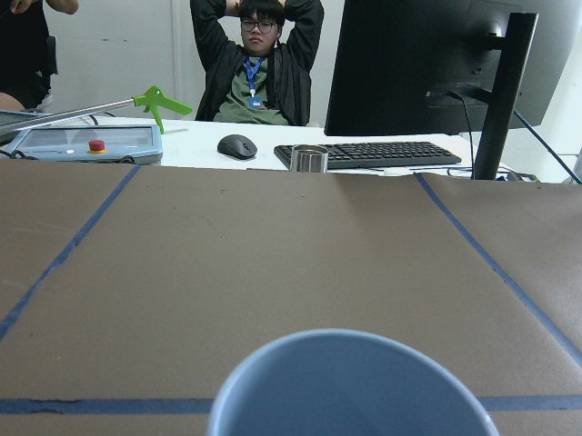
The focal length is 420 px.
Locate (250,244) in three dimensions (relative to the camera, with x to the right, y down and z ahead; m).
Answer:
(-0.041, 0.028, 0.411)

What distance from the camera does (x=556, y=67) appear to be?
2.714 ft

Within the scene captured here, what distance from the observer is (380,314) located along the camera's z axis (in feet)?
1.07

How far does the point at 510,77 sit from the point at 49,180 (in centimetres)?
67.7

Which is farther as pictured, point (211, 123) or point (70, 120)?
point (211, 123)

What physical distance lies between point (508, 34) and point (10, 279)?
0.72 m

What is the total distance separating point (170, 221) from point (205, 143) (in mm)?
643

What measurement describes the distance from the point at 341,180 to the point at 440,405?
1.541 ft

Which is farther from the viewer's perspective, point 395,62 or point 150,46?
point 150,46

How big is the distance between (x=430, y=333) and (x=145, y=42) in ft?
7.83

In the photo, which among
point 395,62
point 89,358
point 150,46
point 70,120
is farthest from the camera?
point 150,46

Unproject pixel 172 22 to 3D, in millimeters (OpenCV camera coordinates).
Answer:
(-637, -1035, 2235)

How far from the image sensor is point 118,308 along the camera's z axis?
31.3 cm

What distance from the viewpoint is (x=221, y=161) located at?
942 millimetres

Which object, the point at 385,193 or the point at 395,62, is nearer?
the point at 385,193

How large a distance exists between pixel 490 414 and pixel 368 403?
14.3 centimetres

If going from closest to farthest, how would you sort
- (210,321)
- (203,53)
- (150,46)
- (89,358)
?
(89,358) → (210,321) → (203,53) → (150,46)

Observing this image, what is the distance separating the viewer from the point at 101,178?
53.7 centimetres

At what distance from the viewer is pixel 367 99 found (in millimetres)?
658

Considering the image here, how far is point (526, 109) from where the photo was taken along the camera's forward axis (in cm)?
84.4

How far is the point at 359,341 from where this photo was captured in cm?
14.4

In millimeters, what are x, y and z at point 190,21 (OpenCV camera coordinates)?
(-541, -1041, 2238)

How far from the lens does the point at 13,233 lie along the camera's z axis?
400 mm
